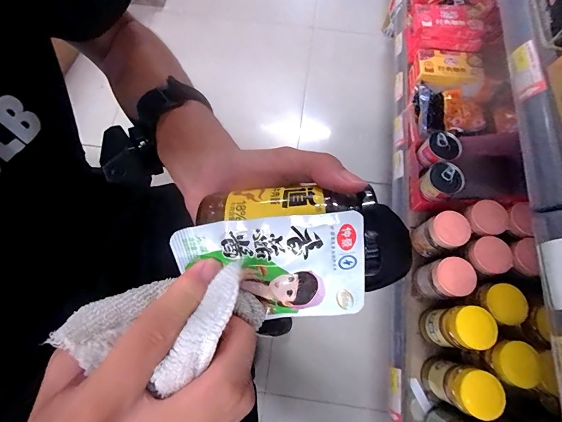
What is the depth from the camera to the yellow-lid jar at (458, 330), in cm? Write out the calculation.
Opposite edges: (419, 323), (498, 330)
Actual size across the view: about 14.2 cm
Size in the image = sqrt((498 - 419)^2 + (330 - 323)^2) = 79 px
Focal length: about 310 px
Distance = focal length * actual size / size in the image = 310 * 14.2 / 79 = 55.7 cm
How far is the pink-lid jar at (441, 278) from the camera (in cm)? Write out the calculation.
Opposite edges: (413, 281), (476, 274)
Actual size across the view: about 12.3 cm
Size in the image = sqrt((476 - 413)^2 + (281 - 274)^2) = 63 px
Distance = focal length * actual size / size in the image = 310 * 12.3 / 63 = 60.5 cm
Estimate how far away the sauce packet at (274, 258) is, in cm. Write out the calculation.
Opposite edges: (179, 270), (364, 255)
Actual size across the view: about 10.1 cm
Size in the image = sqrt((364 - 179)^2 + (270 - 255)^2) = 186 px
Distance = focal length * actual size / size in the image = 310 * 10.1 / 186 = 16.8 cm
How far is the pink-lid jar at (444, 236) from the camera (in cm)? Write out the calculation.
Opposite edges: (413, 247), (468, 221)
Actual size across the view: about 12.4 cm
Size in the image = sqrt((468 - 413)^2 + (247 - 221)^2) = 61 px
Distance = focal length * actual size / size in the image = 310 * 12.4 / 61 = 63.0 cm
